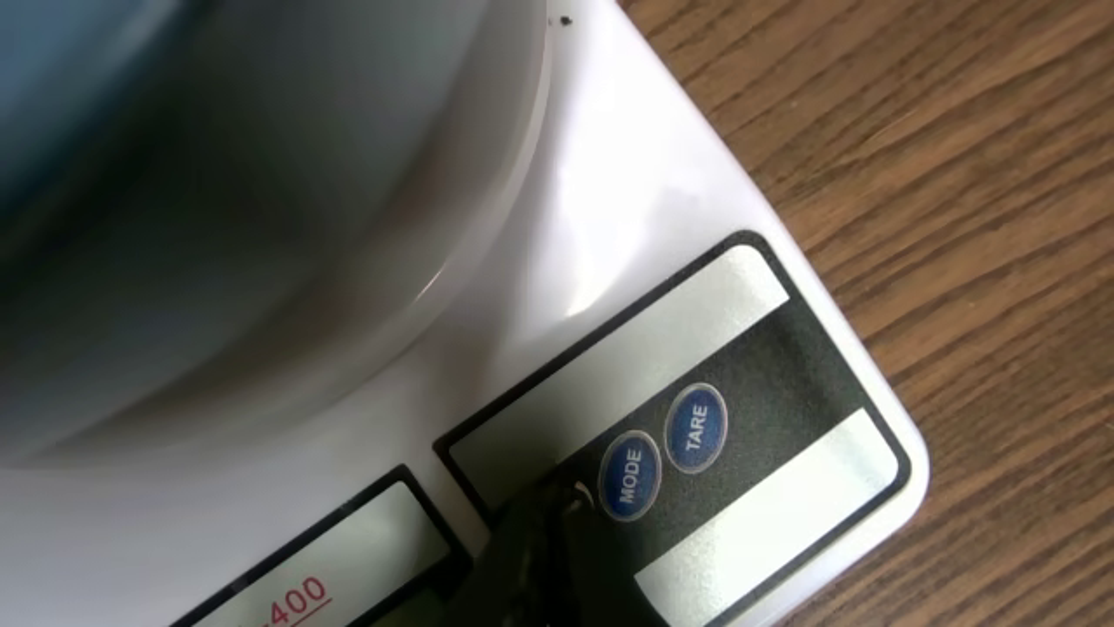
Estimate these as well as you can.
| real length of the tare button at (698, 411) (centimetres) | 1.6 |
| width of the tare button at (698, 411) in scene (centimetres) | 1.1 |
| depth reading for the white scale (centimetres) | 9.8 |
| the tare button at (698, 411) z-depth (centimetres) | 9.9 |
